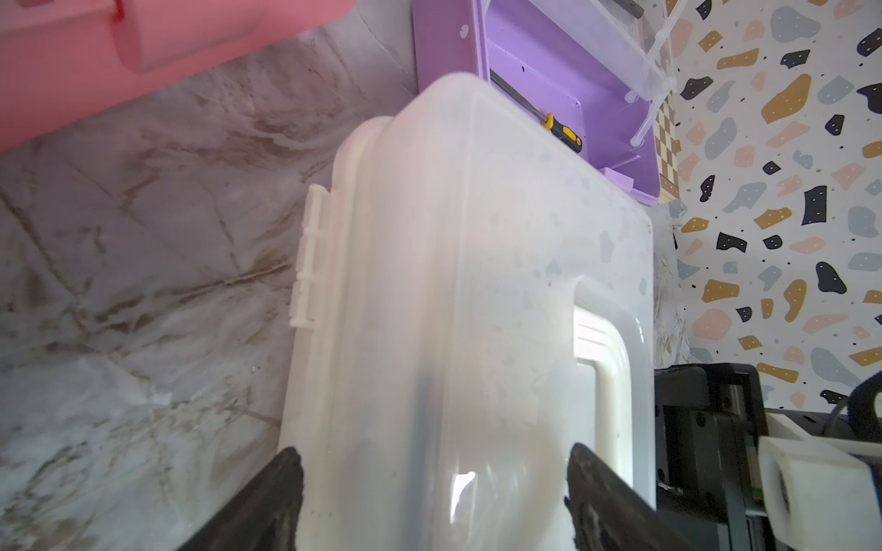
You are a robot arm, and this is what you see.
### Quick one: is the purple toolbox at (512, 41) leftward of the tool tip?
Nope

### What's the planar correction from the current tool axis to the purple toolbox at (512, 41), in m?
Right by 0.073m / up by 0.151m.

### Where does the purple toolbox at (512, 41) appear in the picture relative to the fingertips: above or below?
Above.

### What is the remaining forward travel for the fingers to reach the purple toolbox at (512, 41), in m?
0.298m.

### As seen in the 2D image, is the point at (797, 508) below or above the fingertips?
Below.

